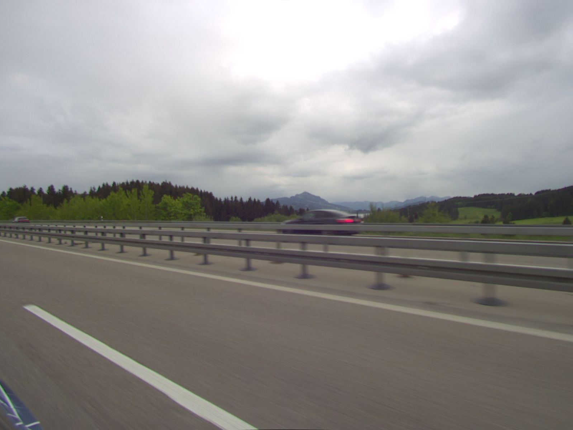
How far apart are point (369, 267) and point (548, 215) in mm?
20134

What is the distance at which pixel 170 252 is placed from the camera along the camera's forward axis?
1255 centimetres

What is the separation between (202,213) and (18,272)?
45550 mm

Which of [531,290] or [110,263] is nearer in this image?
[531,290]

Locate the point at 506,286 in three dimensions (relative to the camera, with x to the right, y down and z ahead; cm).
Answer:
(411, 130, 667)

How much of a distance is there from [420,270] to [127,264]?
29.4ft

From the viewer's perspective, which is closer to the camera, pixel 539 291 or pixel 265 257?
pixel 539 291

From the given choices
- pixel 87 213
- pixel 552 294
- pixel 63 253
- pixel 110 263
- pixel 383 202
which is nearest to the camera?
pixel 552 294

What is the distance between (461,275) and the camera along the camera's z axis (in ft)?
19.5

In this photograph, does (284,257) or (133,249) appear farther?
(133,249)

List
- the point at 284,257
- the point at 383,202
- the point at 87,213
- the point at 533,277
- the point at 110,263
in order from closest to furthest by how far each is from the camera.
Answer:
the point at 533,277 → the point at 284,257 → the point at 110,263 → the point at 383,202 → the point at 87,213

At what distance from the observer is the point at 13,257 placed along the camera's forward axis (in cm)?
1388

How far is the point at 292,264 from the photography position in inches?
399

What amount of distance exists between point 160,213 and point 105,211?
37.9 feet

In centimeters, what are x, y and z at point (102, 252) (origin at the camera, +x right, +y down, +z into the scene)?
(-796, 156, 1555)

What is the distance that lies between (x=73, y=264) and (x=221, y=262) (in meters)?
4.88

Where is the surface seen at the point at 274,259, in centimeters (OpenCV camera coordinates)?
(-29, 106, 882)

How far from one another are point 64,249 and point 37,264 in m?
6.24

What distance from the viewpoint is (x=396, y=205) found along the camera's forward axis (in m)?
27.8

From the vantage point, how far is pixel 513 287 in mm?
6592

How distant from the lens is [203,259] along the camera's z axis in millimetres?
11893

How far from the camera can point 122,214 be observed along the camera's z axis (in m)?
60.0

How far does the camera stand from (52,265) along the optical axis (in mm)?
11306
